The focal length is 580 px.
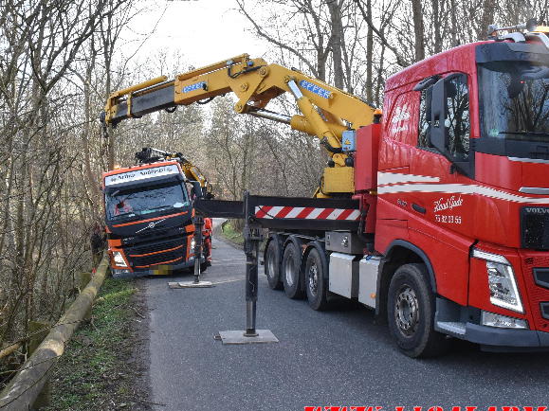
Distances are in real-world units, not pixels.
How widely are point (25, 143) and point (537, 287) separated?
16.4 ft

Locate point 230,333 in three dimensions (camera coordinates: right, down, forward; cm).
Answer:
(-54, 160, 723)

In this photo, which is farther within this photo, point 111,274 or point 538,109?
point 111,274

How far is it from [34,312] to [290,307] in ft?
12.8

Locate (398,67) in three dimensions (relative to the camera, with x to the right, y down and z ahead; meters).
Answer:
(3.98, -4.42, 18.77)

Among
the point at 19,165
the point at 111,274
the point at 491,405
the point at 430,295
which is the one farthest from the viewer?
the point at 111,274

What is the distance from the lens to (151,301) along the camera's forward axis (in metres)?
10.2

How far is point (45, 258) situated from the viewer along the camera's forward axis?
733 cm

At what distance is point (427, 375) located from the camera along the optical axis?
5592mm

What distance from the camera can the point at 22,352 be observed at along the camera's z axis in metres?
5.85

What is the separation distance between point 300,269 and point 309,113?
2.65 m

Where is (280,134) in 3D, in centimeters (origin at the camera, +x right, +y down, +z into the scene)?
(24, -313, 2547)

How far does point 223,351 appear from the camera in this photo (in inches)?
256

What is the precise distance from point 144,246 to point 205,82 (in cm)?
403

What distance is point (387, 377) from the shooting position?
5531 millimetres

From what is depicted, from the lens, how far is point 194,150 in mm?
47817

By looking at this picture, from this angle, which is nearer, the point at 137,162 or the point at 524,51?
the point at 524,51

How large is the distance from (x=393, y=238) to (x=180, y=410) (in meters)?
3.19

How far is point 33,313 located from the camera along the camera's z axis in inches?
292

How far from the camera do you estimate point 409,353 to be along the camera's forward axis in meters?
6.21

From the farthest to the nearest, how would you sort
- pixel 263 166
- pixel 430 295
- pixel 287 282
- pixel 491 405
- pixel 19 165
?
pixel 263 166, pixel 287 282, pixel 19 165, pixel 430 295, pixel 491 405

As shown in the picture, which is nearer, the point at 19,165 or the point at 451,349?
the point at 451,349

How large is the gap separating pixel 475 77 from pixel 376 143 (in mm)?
2146
